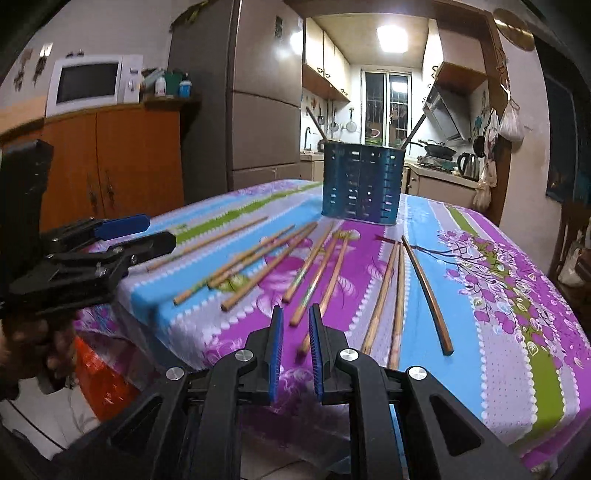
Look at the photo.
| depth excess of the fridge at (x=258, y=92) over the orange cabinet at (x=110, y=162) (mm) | 249 |
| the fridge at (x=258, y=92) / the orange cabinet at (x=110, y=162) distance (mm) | 700 |
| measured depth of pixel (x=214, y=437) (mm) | 41 |
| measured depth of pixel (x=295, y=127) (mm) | 1175 |
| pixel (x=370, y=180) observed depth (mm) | 370 |
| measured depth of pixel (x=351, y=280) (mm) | 227 |
